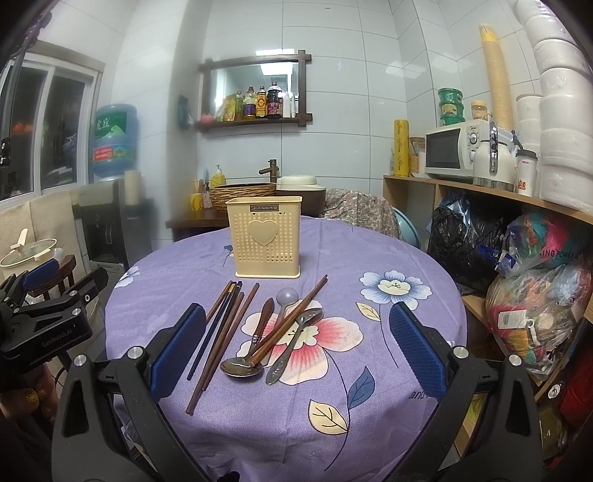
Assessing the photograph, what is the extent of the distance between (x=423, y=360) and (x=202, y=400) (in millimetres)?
215

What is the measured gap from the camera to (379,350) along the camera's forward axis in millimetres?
250

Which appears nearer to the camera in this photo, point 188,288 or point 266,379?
point 266,379

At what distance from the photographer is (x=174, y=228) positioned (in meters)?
1.121

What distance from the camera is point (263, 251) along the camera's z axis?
1.430 ft

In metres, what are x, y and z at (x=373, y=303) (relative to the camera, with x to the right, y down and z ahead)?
(0.127, 0.107, 0.356)

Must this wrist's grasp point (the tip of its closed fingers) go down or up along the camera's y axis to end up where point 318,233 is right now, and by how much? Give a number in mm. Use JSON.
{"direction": "up", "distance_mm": 54}

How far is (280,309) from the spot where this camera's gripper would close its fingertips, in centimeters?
22.8

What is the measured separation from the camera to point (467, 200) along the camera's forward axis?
71.6 centimetres

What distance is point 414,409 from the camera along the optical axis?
0.520 ft

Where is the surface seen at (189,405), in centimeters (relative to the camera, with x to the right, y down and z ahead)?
(-10.8, 16.6, 16.4)

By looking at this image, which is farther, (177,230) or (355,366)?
(177,230)

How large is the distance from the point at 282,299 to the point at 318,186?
752 mm

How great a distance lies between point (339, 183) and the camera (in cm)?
146.9

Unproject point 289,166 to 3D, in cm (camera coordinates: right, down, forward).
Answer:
(-5.2, -47.2, 143.4)

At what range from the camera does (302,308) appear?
340 millimetres

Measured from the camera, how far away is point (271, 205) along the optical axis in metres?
0.405

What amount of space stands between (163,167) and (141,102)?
454mm

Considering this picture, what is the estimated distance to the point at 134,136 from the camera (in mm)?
920

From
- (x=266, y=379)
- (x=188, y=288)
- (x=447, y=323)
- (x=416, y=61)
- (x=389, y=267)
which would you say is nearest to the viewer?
(x=266, y=379)

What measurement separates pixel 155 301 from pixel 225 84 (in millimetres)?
1518

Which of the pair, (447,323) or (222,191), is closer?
(447,323)

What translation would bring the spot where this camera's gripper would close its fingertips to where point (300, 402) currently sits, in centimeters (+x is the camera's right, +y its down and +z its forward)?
(0.2, 12.4, 5.4)

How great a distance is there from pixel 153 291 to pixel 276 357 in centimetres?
29.3

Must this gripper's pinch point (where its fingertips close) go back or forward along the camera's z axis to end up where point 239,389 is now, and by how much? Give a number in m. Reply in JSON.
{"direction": "forward", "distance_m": 0.067}

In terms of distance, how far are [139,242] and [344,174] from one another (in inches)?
51.89

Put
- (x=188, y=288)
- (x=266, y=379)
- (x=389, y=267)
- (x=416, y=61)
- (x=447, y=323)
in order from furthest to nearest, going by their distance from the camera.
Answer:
(x=416, y=61)
(x=389, y=267)
(x=188, y=288)
(x=447, y=323)
(x=266, y=379)
